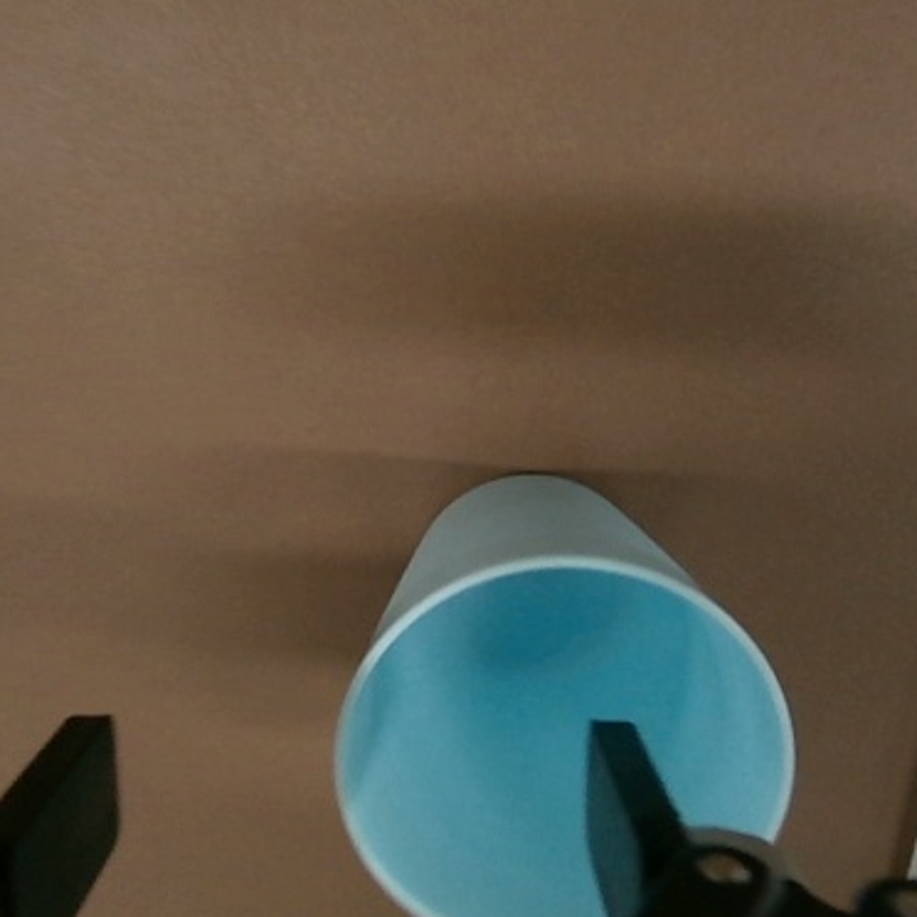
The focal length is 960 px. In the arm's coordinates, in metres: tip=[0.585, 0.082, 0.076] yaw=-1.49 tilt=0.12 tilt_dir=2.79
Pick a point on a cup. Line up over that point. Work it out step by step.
Cup: pixel (536, 624)
Going straight down, the gripper lands at: (349, 788)
Offset right in the picture ~ 0.038 m
Offset up in the picture ~ -0.004 m
Picture right, in the arm's axes = (cos(yaw), sin(yaw)) = (cos(-1.49), sin(-1.49)) = (0.081, -0.997)
Picture up, in the arm's axes = (-sin(yaw), cos(yaw)) = (0.997, 0.081)
Move = offset right * picture right + offset up * picture up = 0.038 * (0.081, -0.997) + (-0.004) * (0.997, 0.081) = (-0.001, -0.038) m
Goal = tip + move = (0.585, 0.082) + (-0.001, -0.038) = (0.584, 0.044) m
Distance to move = sqrt((-0.001)**2 + (-0.038)**2) = 0.038 m
Lined up before moving (within 0.02 m)? 0.038 >= 0.02, so no
